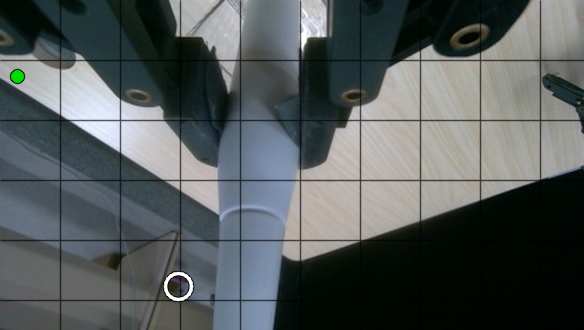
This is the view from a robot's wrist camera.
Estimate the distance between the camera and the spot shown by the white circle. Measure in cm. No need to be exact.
Depth: 217 cm.

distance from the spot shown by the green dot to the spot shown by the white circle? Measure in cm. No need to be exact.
The distance is about 214 cm.

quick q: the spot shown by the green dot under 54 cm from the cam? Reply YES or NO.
YES.

